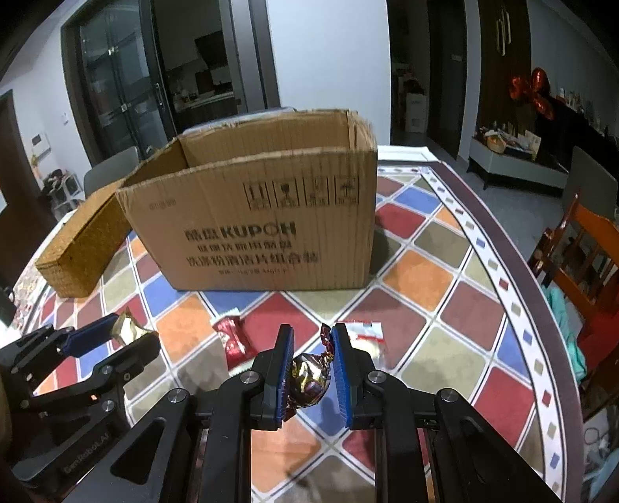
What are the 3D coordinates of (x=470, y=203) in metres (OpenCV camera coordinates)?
(0.274, -0.086, 0.345)

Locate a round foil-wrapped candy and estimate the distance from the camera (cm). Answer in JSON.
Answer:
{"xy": [308, 378], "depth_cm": 9.7}

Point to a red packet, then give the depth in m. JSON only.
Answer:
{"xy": [234, 341], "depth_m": 0.198}

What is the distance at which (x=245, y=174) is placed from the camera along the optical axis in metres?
0.158

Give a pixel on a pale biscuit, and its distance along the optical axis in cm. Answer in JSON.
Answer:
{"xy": [366, 335], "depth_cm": 20.0}

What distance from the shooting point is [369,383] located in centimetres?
6.9

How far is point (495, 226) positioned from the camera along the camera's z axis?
297 millimetres

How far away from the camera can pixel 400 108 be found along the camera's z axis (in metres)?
2.824

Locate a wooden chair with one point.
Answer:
(588, 246)

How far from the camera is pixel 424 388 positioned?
0.538ft

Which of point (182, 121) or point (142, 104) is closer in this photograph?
point (142, 104)

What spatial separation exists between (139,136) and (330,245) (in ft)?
6.011

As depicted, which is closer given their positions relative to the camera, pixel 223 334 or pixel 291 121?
pixel 223 334

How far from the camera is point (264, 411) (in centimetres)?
6.0

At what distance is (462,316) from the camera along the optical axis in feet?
0.679

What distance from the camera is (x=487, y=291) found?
222 millimetres

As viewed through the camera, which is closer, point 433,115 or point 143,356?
point 143,356

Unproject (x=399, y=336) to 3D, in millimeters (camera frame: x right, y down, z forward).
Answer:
(83, 78, 204)

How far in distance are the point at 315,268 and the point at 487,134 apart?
2.253 m

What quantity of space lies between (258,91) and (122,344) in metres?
1.439

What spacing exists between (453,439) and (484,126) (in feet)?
8.355
